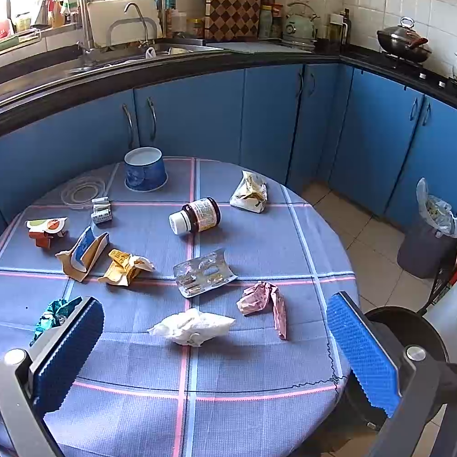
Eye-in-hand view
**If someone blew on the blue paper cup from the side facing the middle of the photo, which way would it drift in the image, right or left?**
left

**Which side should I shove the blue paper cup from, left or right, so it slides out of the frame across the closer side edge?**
right

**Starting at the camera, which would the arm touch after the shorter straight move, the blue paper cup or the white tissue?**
the white tissue

